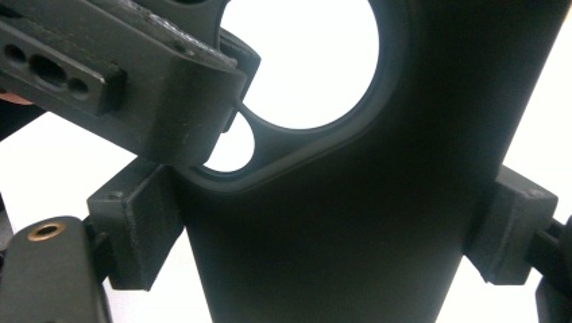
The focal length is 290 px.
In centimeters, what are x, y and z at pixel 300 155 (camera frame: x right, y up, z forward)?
(0.4, 0.1, 7.3)

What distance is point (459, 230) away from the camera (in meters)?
0.08

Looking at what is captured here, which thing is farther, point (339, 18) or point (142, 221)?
point (339, 18)

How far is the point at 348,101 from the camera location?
0.27 m

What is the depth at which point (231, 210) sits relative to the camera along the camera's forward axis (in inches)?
3.20

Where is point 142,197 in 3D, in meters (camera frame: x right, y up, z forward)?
(-0.035, -0.009, 0.071)

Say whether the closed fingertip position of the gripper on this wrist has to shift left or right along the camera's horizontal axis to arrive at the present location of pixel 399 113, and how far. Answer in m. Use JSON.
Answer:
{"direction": "right", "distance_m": 0.017}

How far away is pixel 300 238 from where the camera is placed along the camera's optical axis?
0.08 m

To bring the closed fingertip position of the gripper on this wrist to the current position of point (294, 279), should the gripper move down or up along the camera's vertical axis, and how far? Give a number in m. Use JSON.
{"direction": "down", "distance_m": 0.030}

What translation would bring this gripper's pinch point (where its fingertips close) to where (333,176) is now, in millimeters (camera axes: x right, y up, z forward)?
(3, 3, -38)

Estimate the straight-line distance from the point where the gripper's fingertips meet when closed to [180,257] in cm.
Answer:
14.9

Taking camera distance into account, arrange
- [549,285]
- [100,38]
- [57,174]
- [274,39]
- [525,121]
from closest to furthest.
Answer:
[100,38]
[549,285]
[525,121]
[57,174]
[274,39]

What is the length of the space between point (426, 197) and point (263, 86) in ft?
0.85

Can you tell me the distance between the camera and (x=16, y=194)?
289mm

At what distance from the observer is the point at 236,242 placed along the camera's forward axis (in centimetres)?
8.5

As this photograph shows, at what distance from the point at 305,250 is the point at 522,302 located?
154 millimetres

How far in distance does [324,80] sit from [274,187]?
0.24 metres

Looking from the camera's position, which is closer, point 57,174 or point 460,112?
point 460,112

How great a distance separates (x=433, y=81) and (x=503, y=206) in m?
0.04

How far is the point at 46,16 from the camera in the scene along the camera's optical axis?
0.05m

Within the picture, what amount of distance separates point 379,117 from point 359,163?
12 mm

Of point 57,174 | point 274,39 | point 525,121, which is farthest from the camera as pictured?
point 274,39

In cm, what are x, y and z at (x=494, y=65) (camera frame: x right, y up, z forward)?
(4.4, 2.0, 6.1)

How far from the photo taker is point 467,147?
2.72 inches

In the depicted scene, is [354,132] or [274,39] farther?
[274,39]

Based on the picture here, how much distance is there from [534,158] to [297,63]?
226 millimetres

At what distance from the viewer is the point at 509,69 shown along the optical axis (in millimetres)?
61
